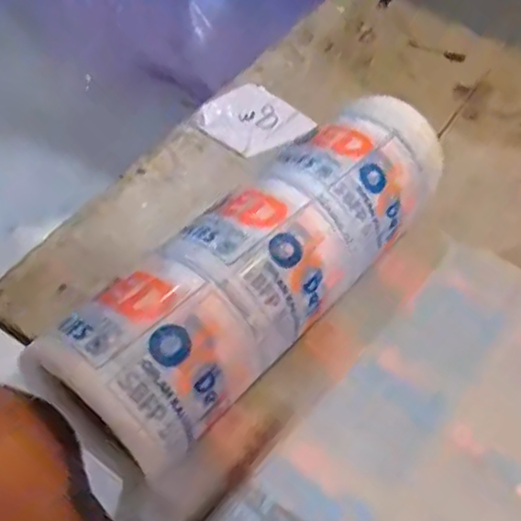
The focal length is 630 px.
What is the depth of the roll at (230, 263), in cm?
46.6
